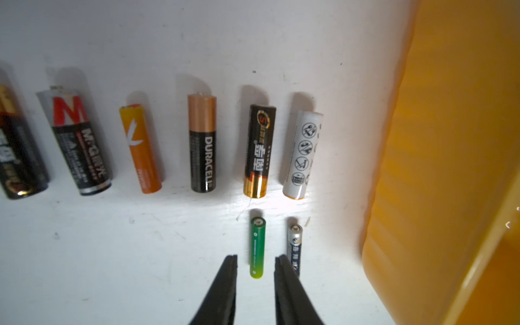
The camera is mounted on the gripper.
Prompt: Robot, is the green battery under 1.4 centimetres from your finger tips? Answer yes or no.
Response: No

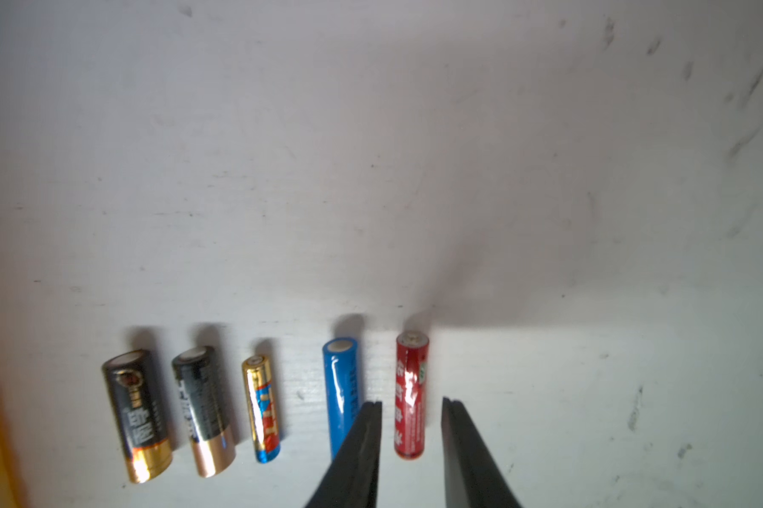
Prompt: Robot, is the black-and-copper battery at (204, 410) under 20 centimetres from your finger tips? Answer yes or no.
Response: Yes

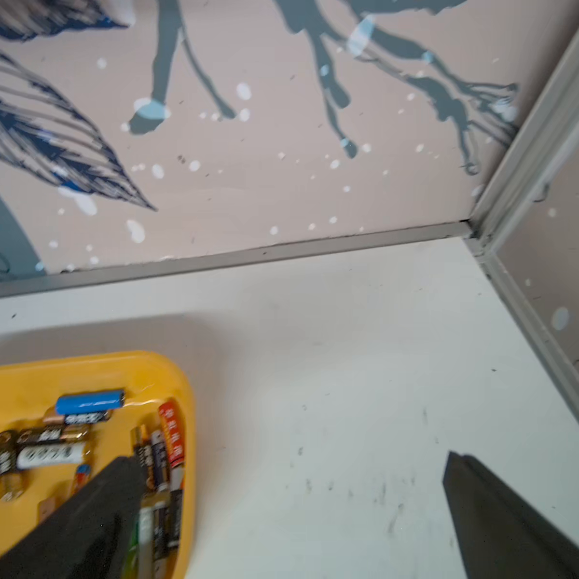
Prompt: Robot, is the blue battery at (89, 401) under 44 centimetres from your finger tips? Answer yes or no.
Response: Yes

